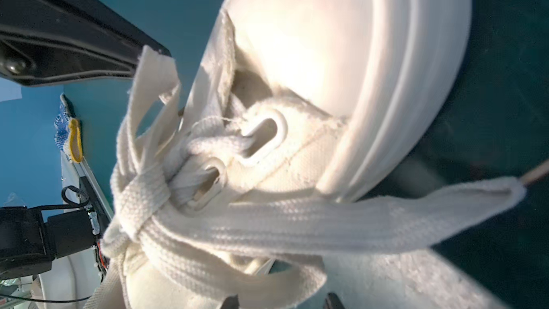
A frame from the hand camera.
Suppose the lens faces north horizontally: is the knot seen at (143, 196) more to the west or east of the image centre?
1. east
2. west
Answer: 2
Swiping the knot away from the gripper: left or right, from the camera's view?
1. right
2. left
Answer: 2
To drag a selection box from the center of the shoe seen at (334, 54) to the center of the knot in top-origin pixel coordinates, would the y displacement be negative or positive?
1. positive
2. negative
Answer: 1
